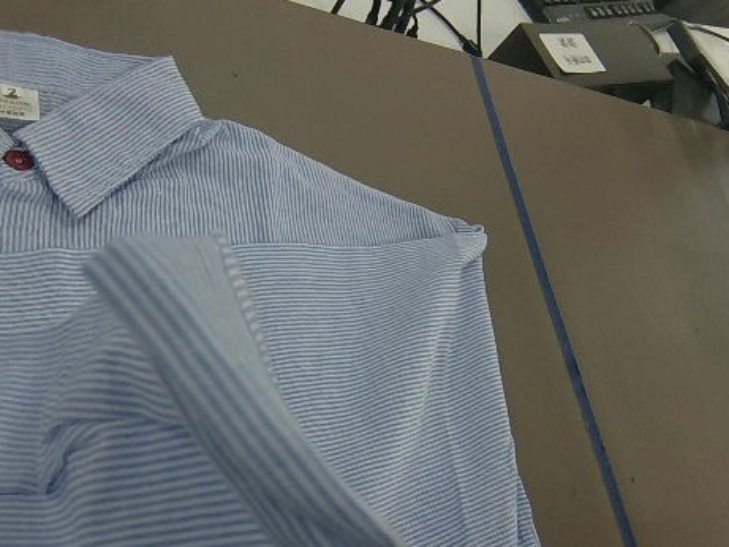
**Question:** From the camera, how far is the spot at pixel (674, 383)?
A. 25.6 cm
B. 53.6 cm
C. 12.2 cm
**Answer:** B

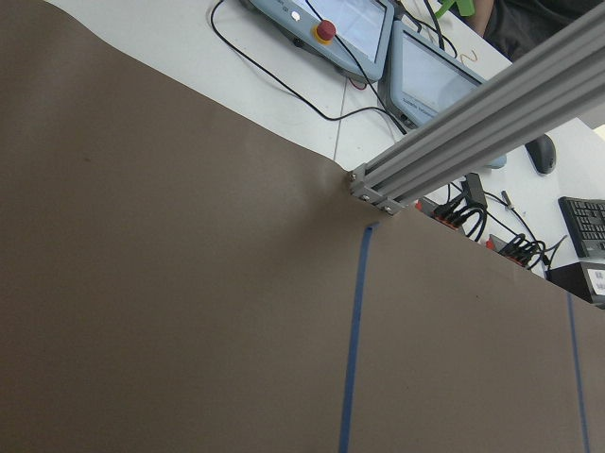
**Question:** From the camera, how far is the spot at pixel (105, 201)?
A. 17.0 cm
B. 8.6 cm
C. 67.3 cm
D. 33.9 cm
**Answer:** D

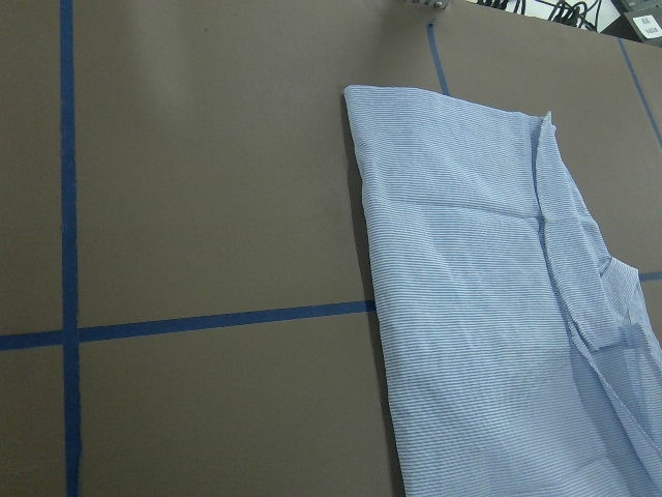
**Question:** From the camera, how far is the spot at pixel (571, 299)?
A. 52.5 cm
B. 16.2 cm
C. 94.4 cm
D. 29.2 cm
**Answer:** A

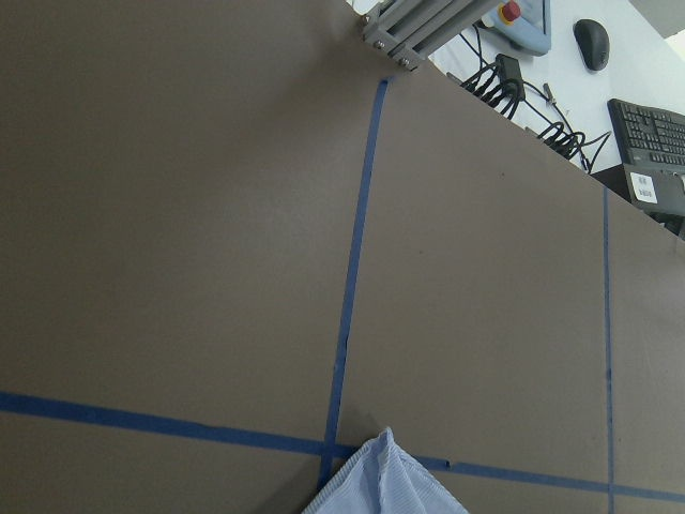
**Question:** From the camera, how far is the spot at pixel (153, 178)?
A. 67.7 cm
B. 16.8 cm
C. 33.7 cm
D. 8.3 cm
**Answer:** C

